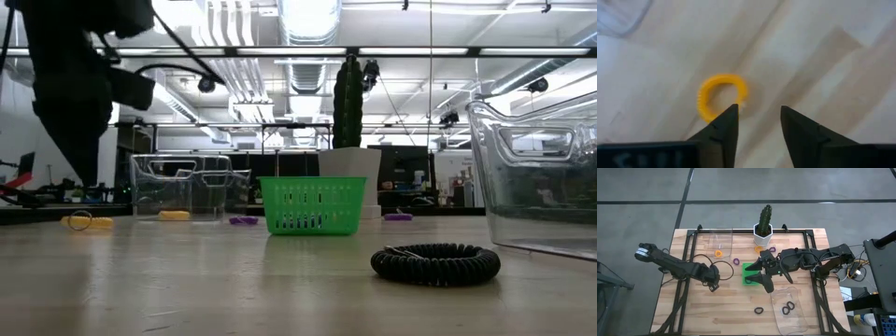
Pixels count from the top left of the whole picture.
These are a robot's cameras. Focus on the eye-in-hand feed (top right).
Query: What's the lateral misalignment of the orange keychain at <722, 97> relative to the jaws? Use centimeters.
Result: Compared with the fingertips, the orange keychain at <722, 97> sits off to the side by 4cm to the left.
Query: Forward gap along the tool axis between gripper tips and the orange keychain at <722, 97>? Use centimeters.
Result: The approach-axis offset between the TCP and the orange keychain at <722, 97> is 5cm.
